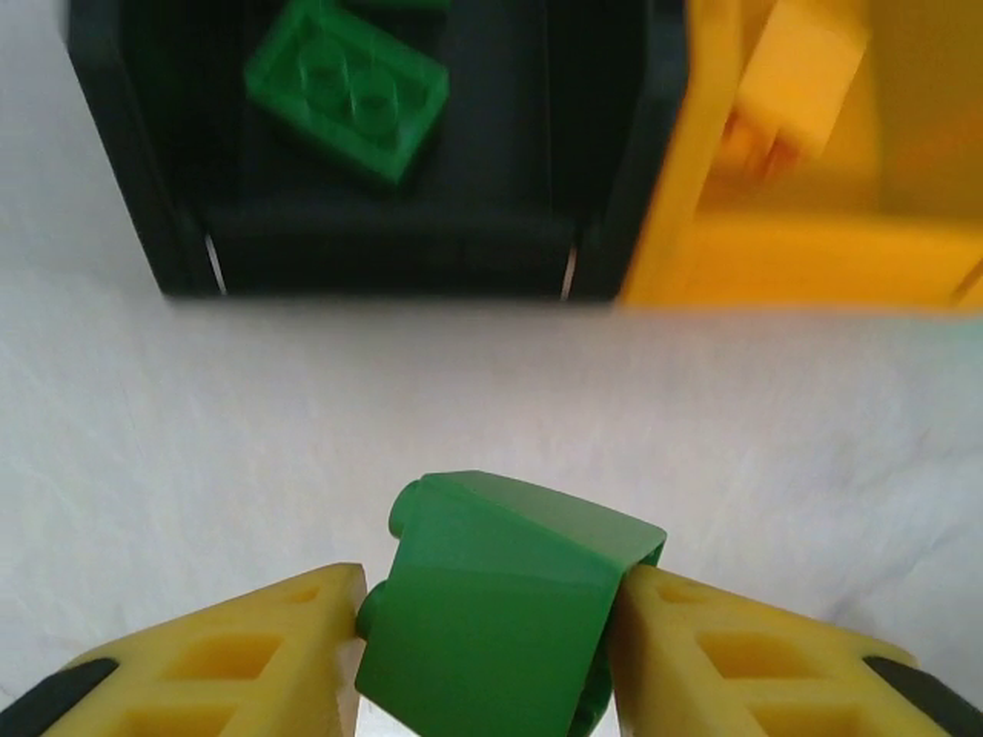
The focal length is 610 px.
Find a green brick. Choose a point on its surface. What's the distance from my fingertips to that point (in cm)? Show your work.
Where the fingertips would meet: at (487, 598), depth ≈ 9.3 cm
Green brick: at (346, 85), depth ≈ 16.9 cm
Ahead = object depth - fingertip depth = 16.9 - 9.3 = 7.6 cm
Right of the fingertips ≈ -3.9 cm
Down from the fingertips ≈ -11.6 cm
Distance = √(ahead² + right² + down²) = √(7.6² + (-3.9)² + (-11.6)²) = 14.4 cm
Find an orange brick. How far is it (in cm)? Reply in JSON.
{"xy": [791, 85], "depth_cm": 17.6}
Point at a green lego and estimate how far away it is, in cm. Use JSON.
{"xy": [499, 607], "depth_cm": 7.9}
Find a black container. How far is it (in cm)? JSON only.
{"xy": [384, 246], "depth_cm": 15.1}
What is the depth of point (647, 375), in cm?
20.1
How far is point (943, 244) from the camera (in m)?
0.17
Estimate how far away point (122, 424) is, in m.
0.18
